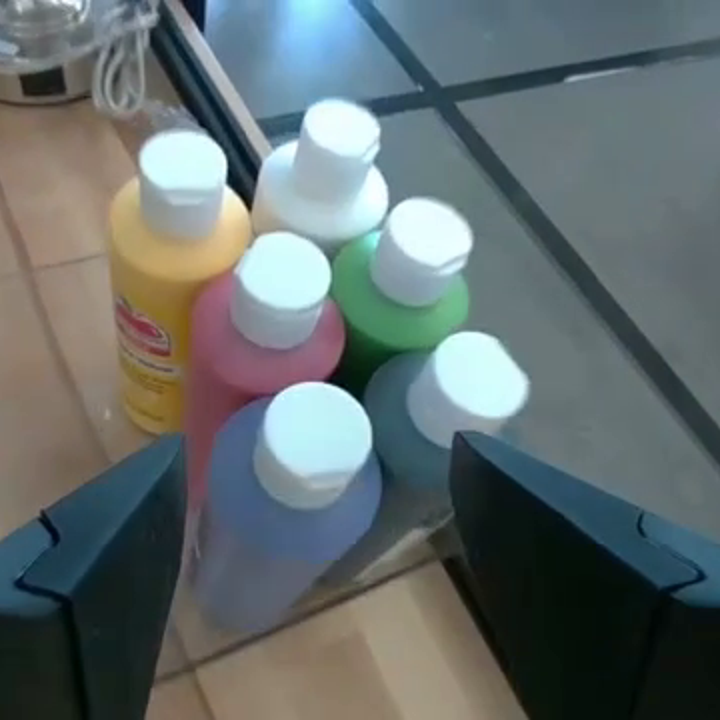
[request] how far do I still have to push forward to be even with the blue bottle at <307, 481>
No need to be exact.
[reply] 4cm along the approach axis.
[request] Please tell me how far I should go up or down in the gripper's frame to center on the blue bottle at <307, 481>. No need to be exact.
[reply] It's 3cm down.
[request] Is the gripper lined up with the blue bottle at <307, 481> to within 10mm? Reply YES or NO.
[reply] NO.
